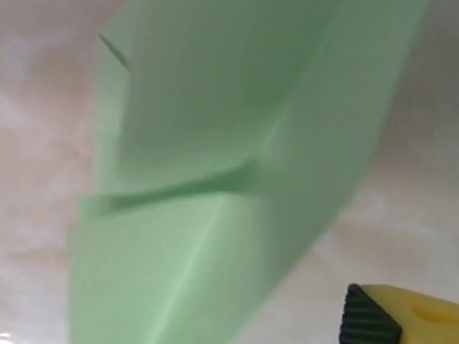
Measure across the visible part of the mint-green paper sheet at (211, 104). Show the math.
True size ~ 7.9 cm
Opposite edges: (98, 74), (373, 148)
Apparent size = sqrt((373 - 98)**2 + (148 - 74)**2) = 285 px
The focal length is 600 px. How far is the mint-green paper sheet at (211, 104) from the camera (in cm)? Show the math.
Distance = focal length * true size / apparent size = 600 * 7.9 / 285 = 16.6 cm
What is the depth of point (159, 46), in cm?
17.4
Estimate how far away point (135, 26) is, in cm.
17.7
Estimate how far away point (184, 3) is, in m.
0.172
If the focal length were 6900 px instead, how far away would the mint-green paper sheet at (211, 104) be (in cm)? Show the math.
Distance = focal length * true size / apparent size = 6900 * 7.9 / 285 = 191.3 cm
